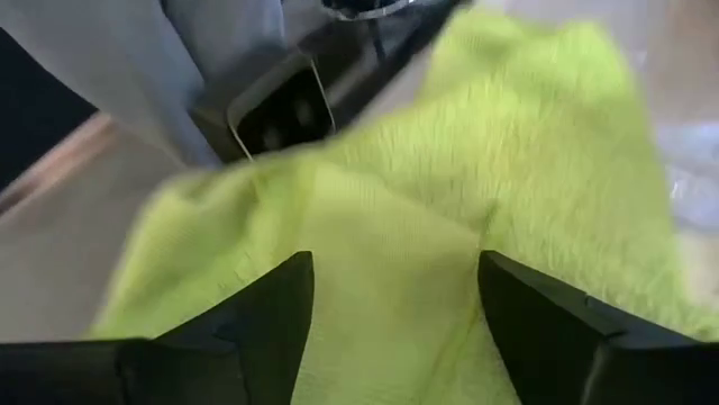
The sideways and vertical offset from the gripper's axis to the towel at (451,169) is 2.0 cm right and 2.0 cm up.
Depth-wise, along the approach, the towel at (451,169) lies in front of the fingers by 3.4 cm.
